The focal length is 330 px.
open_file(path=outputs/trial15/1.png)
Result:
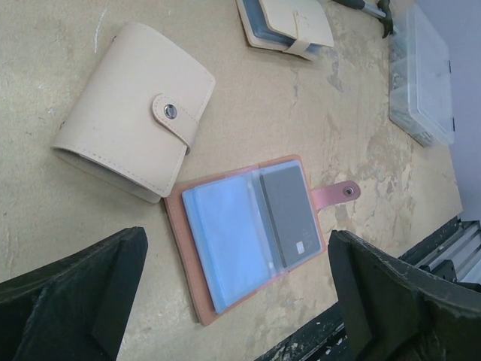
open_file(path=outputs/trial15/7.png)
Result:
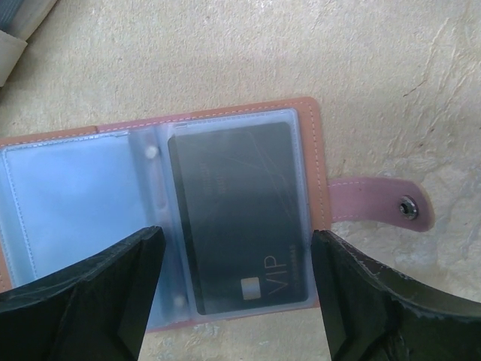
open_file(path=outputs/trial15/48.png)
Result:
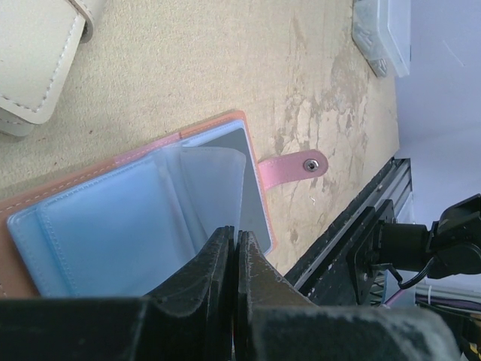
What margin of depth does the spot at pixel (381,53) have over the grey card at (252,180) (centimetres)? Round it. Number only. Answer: 20
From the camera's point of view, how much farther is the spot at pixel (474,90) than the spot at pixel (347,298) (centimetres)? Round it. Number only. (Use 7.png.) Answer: 6
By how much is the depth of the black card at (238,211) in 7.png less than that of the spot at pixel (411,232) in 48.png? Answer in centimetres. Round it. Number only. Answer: 25
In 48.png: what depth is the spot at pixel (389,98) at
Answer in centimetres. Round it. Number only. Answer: 55
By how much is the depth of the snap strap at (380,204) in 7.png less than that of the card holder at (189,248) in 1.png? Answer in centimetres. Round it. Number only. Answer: 8
